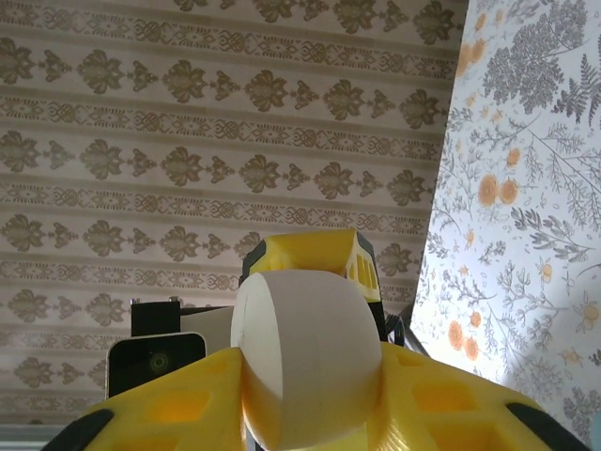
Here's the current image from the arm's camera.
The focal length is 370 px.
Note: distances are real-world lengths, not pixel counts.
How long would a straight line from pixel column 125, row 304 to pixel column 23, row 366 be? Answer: 23.8 cm
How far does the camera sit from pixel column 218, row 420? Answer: 6.6 cm
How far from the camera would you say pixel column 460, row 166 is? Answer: 52.8 cm
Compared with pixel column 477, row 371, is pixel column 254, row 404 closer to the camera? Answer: Yes
